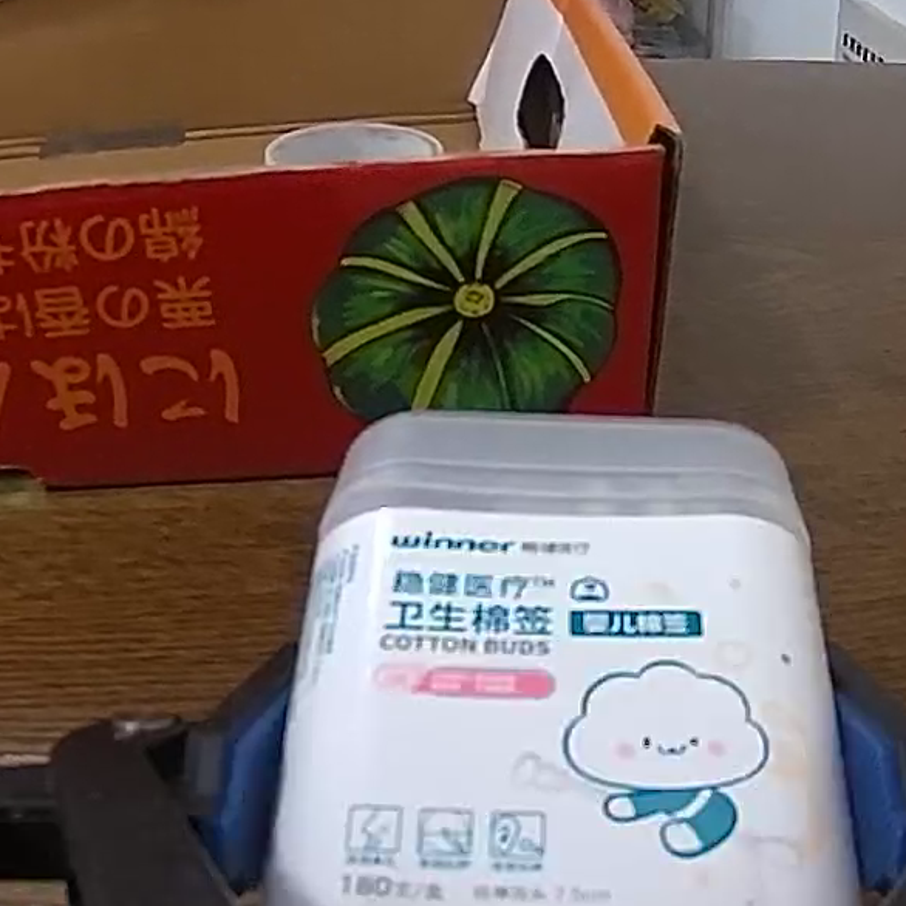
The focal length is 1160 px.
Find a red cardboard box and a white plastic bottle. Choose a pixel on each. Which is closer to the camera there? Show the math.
Red cardboard box: pixel (91, 289), depth ≈ 20.3 cm
White plastic bottle: pixel (563, 756), depth ≈ 10.3 cm
Comparison: 10.3 < 20.3
Closer: white plastic bottle
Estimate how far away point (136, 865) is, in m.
0.071
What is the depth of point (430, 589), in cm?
11.8
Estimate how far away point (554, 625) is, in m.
0.115
